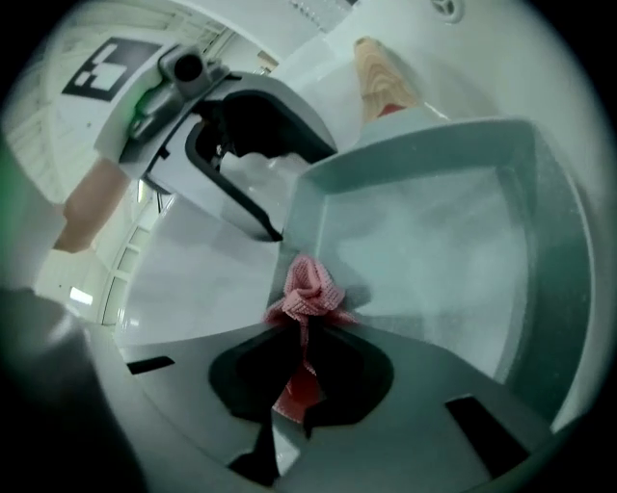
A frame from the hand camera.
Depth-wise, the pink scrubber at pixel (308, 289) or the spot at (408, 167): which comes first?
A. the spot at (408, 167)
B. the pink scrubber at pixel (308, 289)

A.

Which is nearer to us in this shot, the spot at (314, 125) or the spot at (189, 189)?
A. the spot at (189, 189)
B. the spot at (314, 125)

A.

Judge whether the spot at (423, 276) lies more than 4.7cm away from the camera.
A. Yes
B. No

A.

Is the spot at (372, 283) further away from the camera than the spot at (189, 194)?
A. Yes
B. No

A.

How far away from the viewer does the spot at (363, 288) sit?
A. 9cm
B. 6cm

A.

